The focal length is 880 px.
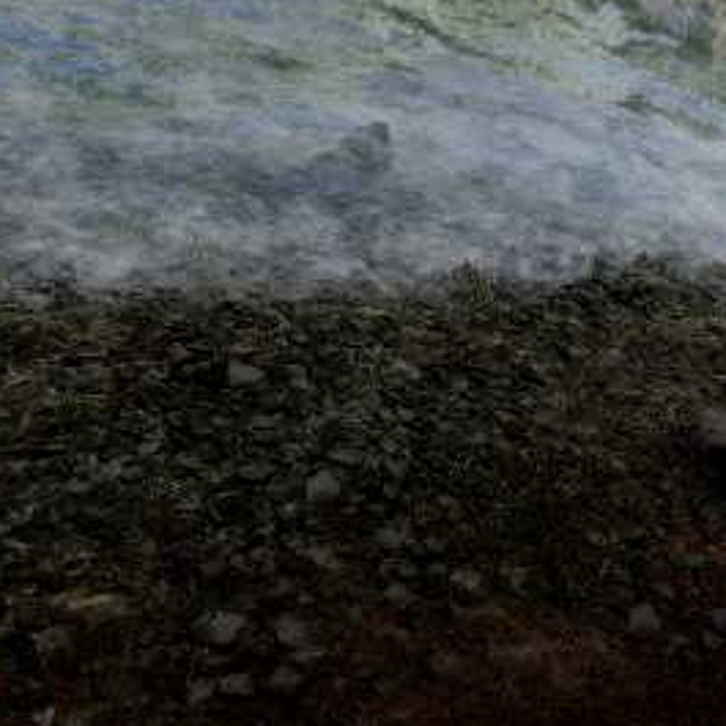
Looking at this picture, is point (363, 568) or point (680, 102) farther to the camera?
point (680, 102)

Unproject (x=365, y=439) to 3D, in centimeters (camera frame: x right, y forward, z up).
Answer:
(4, 589, -53)

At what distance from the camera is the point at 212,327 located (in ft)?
23.1

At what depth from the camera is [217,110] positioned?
39.4ft

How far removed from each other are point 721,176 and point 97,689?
1347 cm

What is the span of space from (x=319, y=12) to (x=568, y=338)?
32.8ft

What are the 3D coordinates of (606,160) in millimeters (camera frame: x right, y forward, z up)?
(3842, 13546, 3123)

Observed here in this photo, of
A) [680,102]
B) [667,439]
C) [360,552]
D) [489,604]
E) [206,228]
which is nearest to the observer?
[489,604]

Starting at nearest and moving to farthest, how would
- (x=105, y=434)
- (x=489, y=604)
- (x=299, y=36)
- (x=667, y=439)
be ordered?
(x=489, y=604), (x=105, y=434), (x=667, y=439), (x=299, y=36)

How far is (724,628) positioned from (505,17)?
1698cm

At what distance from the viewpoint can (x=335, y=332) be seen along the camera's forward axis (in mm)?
7246

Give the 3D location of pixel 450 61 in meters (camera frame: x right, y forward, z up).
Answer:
(1.66, 16.17, 5.42)

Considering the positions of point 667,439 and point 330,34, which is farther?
point 330,34

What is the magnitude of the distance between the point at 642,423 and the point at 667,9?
1453cm

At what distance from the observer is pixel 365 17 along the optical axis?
15935 mm

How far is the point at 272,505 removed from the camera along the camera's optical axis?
5.19 m

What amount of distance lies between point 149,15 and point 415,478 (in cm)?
1128

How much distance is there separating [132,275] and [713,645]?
5.48 metres

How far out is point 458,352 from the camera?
721 centimetres

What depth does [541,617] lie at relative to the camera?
453 centimetres

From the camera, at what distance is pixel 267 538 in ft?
16.1

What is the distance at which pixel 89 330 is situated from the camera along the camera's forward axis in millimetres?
6798

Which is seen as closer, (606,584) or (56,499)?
(606,584)
